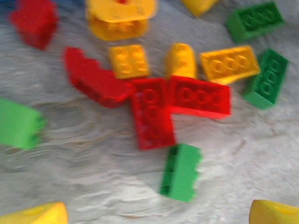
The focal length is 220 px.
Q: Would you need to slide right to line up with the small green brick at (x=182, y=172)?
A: Yes
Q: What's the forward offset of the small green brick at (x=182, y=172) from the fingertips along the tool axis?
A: About 3.3 in
